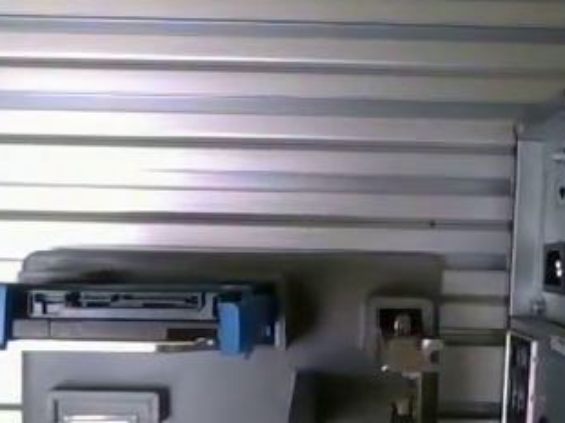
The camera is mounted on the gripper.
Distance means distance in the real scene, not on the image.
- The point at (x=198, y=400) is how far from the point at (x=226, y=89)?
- 16.1 centimetres
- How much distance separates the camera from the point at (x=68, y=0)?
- 39.1 centimetres
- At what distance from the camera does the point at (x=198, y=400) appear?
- 36.6 centimetres
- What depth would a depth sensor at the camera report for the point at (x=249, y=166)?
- 38.0 centimetres
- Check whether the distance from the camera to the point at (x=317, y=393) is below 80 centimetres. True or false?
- true
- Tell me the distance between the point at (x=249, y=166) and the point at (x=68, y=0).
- 12.7 centimetres
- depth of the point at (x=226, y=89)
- 38.3 centimetres
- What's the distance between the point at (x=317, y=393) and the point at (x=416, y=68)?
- 17.6 centimetres
